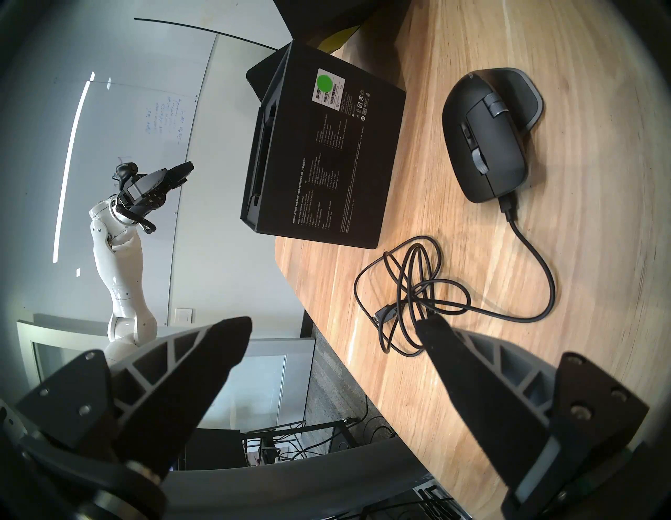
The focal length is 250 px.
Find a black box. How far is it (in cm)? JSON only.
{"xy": [326, 162], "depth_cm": 28.0}
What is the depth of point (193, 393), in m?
0.069
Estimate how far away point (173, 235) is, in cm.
181.6
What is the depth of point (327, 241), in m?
0.297
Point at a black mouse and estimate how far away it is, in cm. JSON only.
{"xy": [483, 144], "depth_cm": 16.7}
